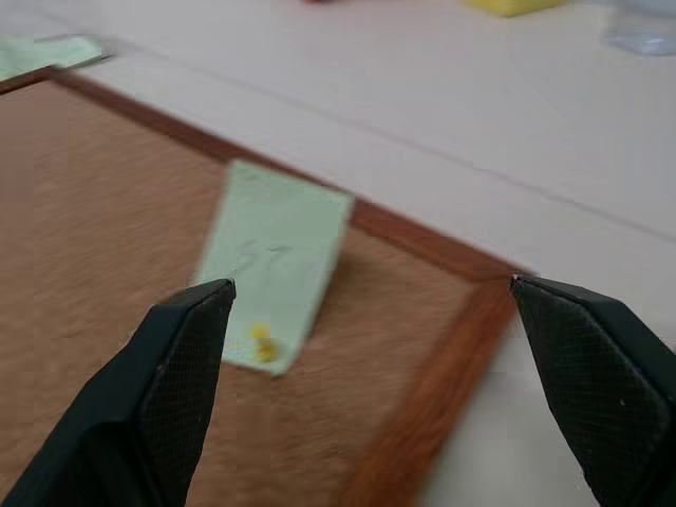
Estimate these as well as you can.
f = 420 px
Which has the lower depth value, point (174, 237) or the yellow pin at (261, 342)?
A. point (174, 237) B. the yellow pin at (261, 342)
B
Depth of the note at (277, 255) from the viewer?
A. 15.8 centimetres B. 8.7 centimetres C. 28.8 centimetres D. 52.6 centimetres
A
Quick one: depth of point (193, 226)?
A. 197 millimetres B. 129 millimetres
A
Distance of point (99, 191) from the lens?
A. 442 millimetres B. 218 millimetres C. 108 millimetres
B
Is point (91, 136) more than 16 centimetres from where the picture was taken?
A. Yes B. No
A
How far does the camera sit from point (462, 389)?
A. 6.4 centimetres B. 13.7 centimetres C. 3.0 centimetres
B
